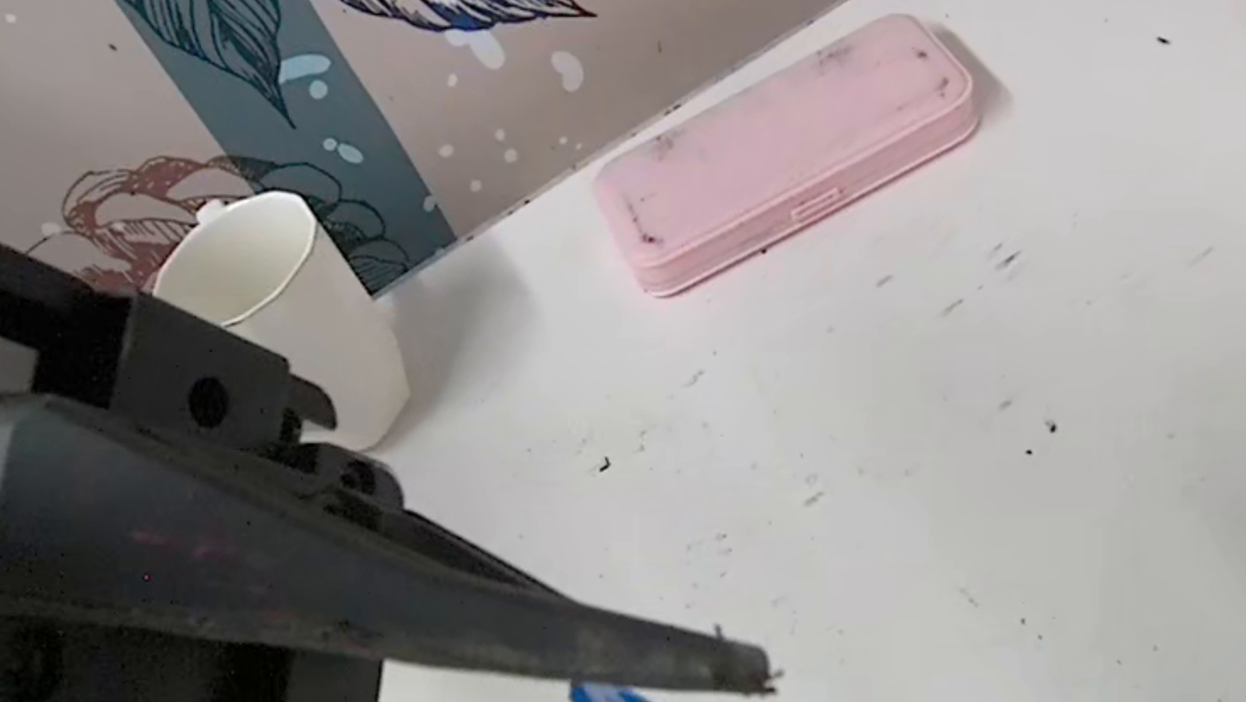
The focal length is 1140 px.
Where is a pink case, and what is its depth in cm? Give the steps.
Position in the image: (874, 104)
Endpoints: (616, 242), (959, 59)
Size in pixels = sqrt((959 - 616)**2 + (242 - 59)**2) = 389 px
Real size ~ 20.4 cm
Depth = focal length * real size / size in pixels = 1140 * 20.4 / 389 = 59.8 cm
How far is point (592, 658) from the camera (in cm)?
11.6
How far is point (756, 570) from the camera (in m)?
0.507
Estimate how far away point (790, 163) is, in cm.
60.1
